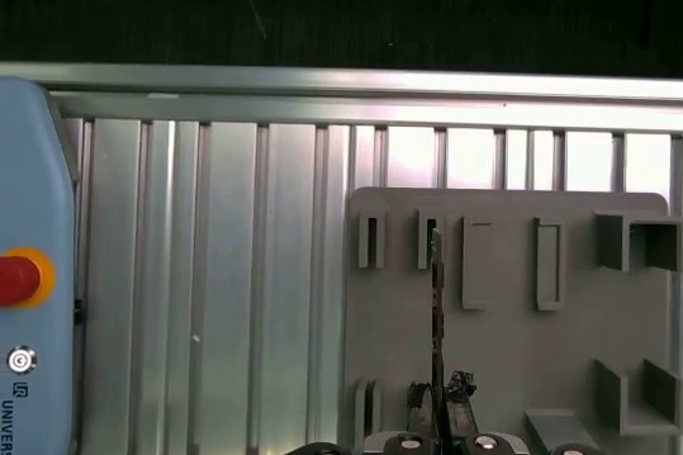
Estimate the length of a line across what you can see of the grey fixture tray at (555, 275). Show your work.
True size ≈ 20.8 cm
Edges: (346, 320), (666, 333)
Apparent size = √((666 − 346)² + (333 − 320)²) = 320 px
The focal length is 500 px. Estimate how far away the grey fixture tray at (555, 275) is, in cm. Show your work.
Depth = focal length × true size ÷ apparent size = 500 × 20.8 ÷ 320 = 32.5 cm
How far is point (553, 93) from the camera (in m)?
0.33
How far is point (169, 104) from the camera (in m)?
0.34
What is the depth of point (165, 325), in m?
0.33
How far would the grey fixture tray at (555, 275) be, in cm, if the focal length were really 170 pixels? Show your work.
Depth = focal length × true size ÷ apparent size = 170 × 20.8 ÷ 320 = 11.1 cm
